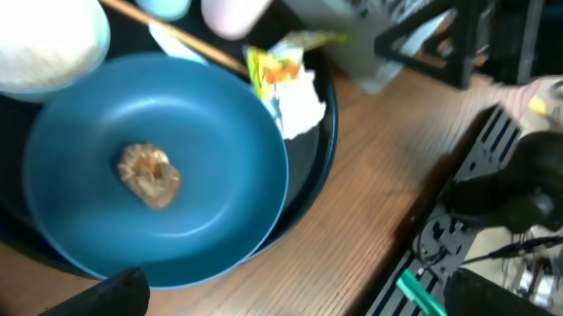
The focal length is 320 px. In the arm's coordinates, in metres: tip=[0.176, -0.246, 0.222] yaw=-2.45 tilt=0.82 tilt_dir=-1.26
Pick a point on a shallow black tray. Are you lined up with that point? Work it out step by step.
Shallow black tray: at (10, 114)
Where the gripper would land if it went straight down: (216, 274)
Offset right in the image ≈ -0.178 m
Offset up in the image ≈ 0.130 m
Image right, in the arm's axes = (cos(yaw), sin(yaw)) = (cos(-2.45), sin(-2.45)) = (-0.770, -0.638)
Image up, in the arm's axes = (-sin(yaw), cos(yaw)) = (0.638, -0.770)
Move = offset right × image right + offset up × image up = -0.178 × (-0.770, -0.638) + 0.130 × (0.638, -0.770) = (0.220, 0.013) m
New position = tip + move = (0.176, -0.246) + (0.220, 0.013) = (0.396, -0.233) m
Distance to move = √(0.220² + 0.013²) = 0.220 m
Lined up (within 0.02 m)? 0.220 ≥ 0.02, so no
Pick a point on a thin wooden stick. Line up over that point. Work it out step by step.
Thin wooden stick: at (237, 65)
Where the gripper would land if it went straight down: (216, 274)
Offset right in the image ≈ 0.010 m
Offset up in the image ≈ 0.220 m
Image right, in the arm's axes = (cos(yaw), sin(yaw)) = (cos(-2.45), sin(-2.45)) = (-0.770, -0.638)
Image up, in the arm's axes = (-sin(yaw), cos(yaw)) = (0.638, -0.770)
Move = offset right × image right + offset up × image up = 0.010 × (-0.770, -0.638) + 0.220 × (0.638, -0.770) = (0.133, -0.176) m
New position = tip + move = (0.176, -0.246) + (0.133, -0.176) = (0.309, -0.422) m
Distance to move = √(0.133² + (-0.176)²) = 0.221 m
Lined up before moving (within 0.02 m)? 0.221 ≥ 0.02, so no
